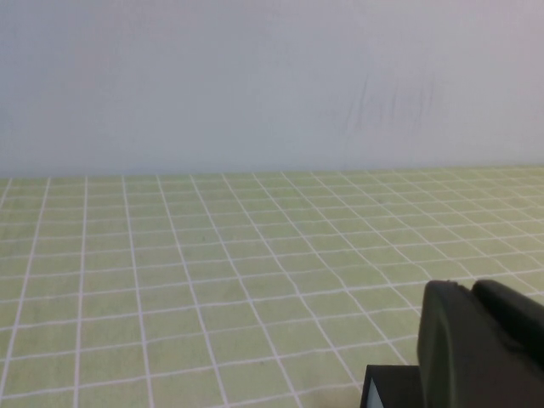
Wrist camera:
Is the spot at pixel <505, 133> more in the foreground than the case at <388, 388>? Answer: no
